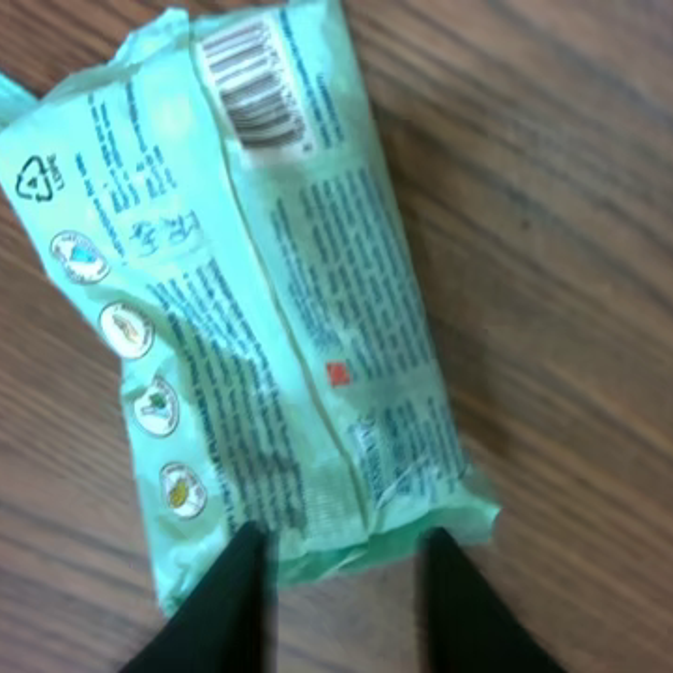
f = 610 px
After a 0.03 m push forward along its pointing axis, is the end effector still shy of the barcode @ (242, 53)?
Yep
After a 0.02 m push forward along its pointing axis, is the end effector still shy of the packet @ (191, 174)?
Yep
Gripper-frame vertical error to the packet @ (191, 174) in meters? Tell me briefly.
0.050 m up relative to the gripper axis.
In camera terms, does the TCP go up or down to point at the barcode @ (242, 53)? Tell me briefly.
Up, as the camera sees it.
to reach the packet @ (191, 174) do the jaws go right?
Nope
